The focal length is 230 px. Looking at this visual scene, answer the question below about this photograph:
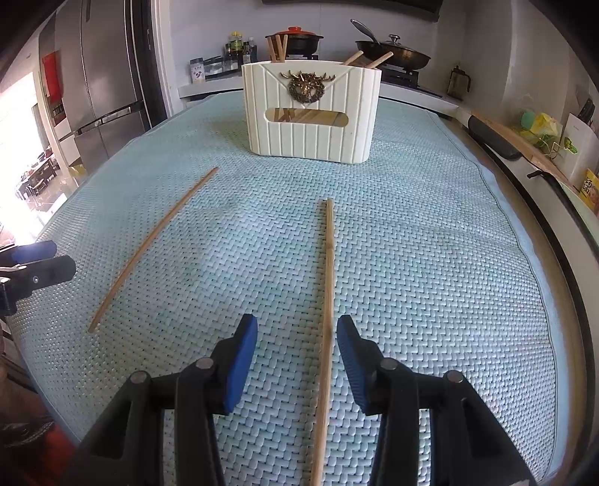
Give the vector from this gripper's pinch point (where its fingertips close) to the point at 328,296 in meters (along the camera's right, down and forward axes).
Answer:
(0.020, -0.012, 0.019)

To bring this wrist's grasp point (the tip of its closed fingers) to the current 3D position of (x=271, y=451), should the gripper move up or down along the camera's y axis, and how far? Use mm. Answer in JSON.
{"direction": "down", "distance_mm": 64}

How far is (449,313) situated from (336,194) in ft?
0.498

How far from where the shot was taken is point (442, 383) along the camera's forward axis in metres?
0.060

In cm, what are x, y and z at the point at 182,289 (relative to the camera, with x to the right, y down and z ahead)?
(-8.1, 2.2, 15.0)

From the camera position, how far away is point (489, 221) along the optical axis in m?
0.206

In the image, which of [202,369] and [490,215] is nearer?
[202,369]

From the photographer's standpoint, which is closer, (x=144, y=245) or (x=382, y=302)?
(x=382, y=302)

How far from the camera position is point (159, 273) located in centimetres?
15.9

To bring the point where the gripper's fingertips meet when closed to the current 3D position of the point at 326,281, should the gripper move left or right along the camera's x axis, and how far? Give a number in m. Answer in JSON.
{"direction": "right", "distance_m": 0.020}

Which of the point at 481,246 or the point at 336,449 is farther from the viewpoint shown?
the point at 481,246

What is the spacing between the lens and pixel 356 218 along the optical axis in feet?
0.653

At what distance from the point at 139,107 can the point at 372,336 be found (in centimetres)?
112.2

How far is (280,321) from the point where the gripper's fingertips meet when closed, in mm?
15

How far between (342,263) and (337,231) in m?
0.034

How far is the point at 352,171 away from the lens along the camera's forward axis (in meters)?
0.245

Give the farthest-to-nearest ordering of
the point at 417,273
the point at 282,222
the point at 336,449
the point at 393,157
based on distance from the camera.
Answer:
the point at 393,157
the point at 282,222
the point at 417,273
the point at 336,449

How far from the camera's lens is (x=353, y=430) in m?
0.095

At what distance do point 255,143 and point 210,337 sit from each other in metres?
0.240

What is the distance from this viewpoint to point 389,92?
0.538m

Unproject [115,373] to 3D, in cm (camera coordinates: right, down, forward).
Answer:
(-12.2, 7.8, 10.5)

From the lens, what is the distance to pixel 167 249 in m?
0.175

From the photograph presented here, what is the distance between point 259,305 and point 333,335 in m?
0.051

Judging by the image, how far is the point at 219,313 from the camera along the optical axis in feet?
0.462

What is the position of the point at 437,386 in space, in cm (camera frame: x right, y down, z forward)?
(5.0, 4.5, 6.0)

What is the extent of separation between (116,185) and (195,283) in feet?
0.889

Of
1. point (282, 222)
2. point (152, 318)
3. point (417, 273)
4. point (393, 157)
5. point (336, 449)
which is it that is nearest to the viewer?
point (336, 449)
